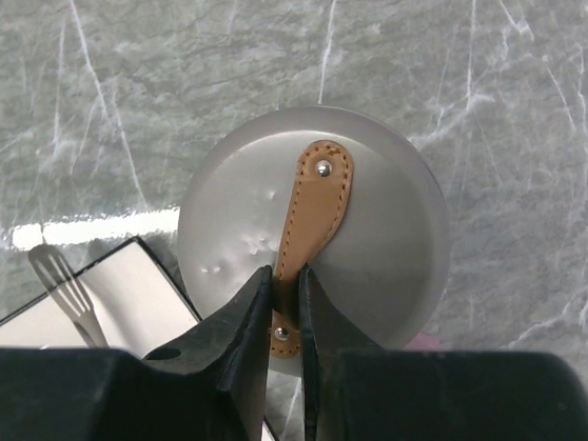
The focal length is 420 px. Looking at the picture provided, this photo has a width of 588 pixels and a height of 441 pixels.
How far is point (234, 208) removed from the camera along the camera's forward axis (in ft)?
0.521

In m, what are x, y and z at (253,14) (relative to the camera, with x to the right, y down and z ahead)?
(-0.031, -0.160, 0.323)

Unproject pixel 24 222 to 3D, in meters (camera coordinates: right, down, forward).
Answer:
(-0.205, 0.002, 0.316)

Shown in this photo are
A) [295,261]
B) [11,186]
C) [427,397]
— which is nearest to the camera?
[427,397]

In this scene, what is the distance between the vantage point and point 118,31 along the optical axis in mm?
319

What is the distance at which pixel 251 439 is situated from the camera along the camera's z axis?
0.094 meters

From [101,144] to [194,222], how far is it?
19.7 centimetres

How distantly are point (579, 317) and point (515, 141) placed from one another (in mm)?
154

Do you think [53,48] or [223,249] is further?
[53,48]

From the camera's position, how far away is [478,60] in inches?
13.00

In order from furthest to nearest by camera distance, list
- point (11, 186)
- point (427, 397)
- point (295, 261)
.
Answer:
point (11, 186) → point (295, 261) → point (427, 397)

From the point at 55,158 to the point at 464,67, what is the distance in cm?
32.7

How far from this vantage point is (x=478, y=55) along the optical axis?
1.083ft

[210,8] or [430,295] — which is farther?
[210,8]

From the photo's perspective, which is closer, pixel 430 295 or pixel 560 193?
pixel 430 295

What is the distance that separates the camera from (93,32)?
1.044 ft

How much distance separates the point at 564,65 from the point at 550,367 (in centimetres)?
38.6

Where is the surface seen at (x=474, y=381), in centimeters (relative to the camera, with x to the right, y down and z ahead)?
(1.4, 1.3, 3.2)

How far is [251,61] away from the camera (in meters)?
0.323

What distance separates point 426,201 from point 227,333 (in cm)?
9.4

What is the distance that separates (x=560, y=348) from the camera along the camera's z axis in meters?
0.332

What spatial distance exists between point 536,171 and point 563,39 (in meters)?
0.110

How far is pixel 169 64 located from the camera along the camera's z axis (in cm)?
32.0
